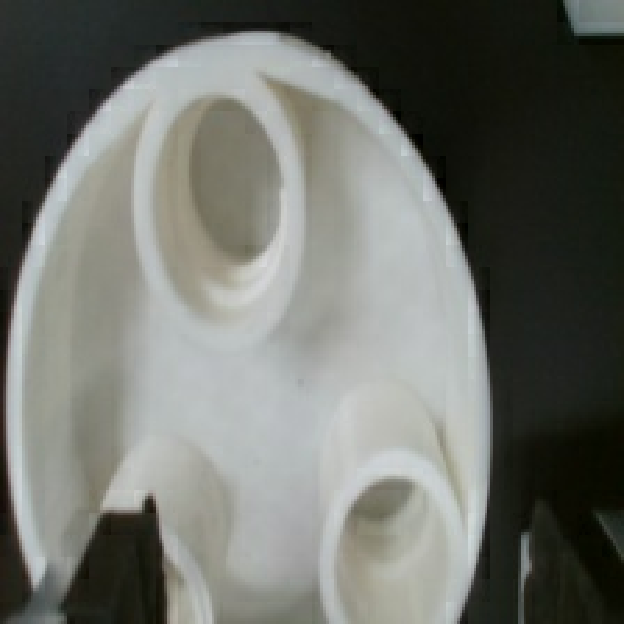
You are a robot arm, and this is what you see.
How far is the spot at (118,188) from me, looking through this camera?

4.1 inches

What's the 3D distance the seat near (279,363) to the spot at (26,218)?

2.7 inches

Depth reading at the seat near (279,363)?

4.6 inches

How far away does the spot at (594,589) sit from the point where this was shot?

2.8 inches

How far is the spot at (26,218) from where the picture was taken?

4.4 inches

